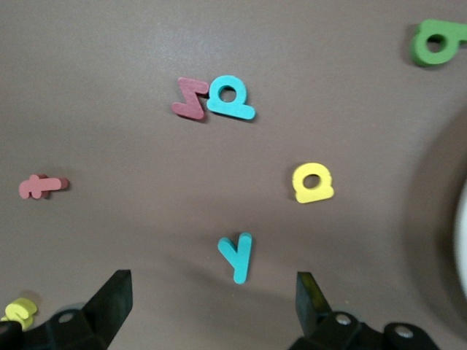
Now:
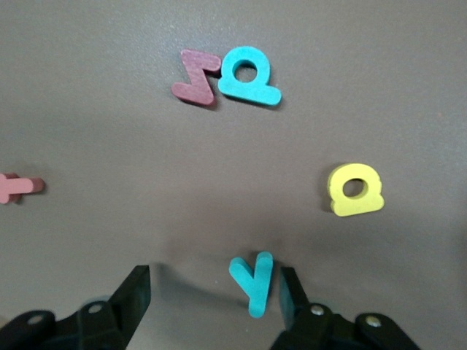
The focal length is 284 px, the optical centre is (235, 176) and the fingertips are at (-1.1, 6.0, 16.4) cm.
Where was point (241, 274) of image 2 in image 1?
[227, 250]
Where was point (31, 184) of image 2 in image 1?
[59, 182]
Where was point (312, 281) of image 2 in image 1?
[283, 254]
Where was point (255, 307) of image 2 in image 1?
[239, 275]
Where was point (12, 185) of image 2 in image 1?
[44, 184]
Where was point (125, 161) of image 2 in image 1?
[134, 163]
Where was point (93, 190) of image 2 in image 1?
[108, 187]
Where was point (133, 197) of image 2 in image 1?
[141, 192]
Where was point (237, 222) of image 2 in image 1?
[223, 210]
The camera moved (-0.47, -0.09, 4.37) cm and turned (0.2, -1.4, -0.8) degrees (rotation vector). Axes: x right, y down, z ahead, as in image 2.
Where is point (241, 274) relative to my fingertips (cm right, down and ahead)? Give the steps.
Match in image 1: (227, 250)
Lens distortion: small
With the camera's turn undone = (227, 250) rotated by (-0.2, 1.4, 0.8) degrees = (233, 251)
Parallax in y = 251 - 274 = -23 px
Pixels from centre = 251 - 176 = 75 px
Depth = (focal length * move down - pixels from centre * move ahead) / parallax = (284 * (-0.09) - 75 * 4.37) / (-23) = (-25.56 - 327.75) / (-23) = -353.31 / (-23) = 15.4 cm
Right of the camera = (x - centre x) * depth / focal length = (241 - 235) * 15.4 / 284 = 0.3 cm
Down from the camera = (y - centre y) * depth / focal length = (274 - 176) * 15.4 / 284 = 5.3 cm
Offset = (right, down, depth) - fingertips = (0.3, 5.3, 15.4) - (-1.1, 6.0, 16.4) = (1.4, -0.7, -1.0) cm
Between the fingers? yes
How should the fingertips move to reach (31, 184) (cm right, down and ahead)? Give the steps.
Match in image 1: (59, 182)
Lens distortion: small
With the camera's turn undone = (59, 182) rotated by (-0.2, 1.4, 0.8) degrees = (68, 181)
Parallax in x = 68 - 31 = 37 px
Pixels from centre = 68 - 235 = -167 px
Depth = (focal length * move right - pixels from centre * move ahead) / parallax = (284 * (-0.47) - (-167) * 4.37) / 37 = (-133.48 - (-729.79)) / 37 = 596.31 / 37 = 16.1 cm
Right of the camera ~ -11.8 cm
Down from the camera ~ 0.5 cm
Offset = (right, down, depth) - fingertips = (-11.8, 0.5, 16.1) - (-1.1, 6.0, 16.4) = (-10.7, -5.5, -0.3) cm
Between the fingers? no
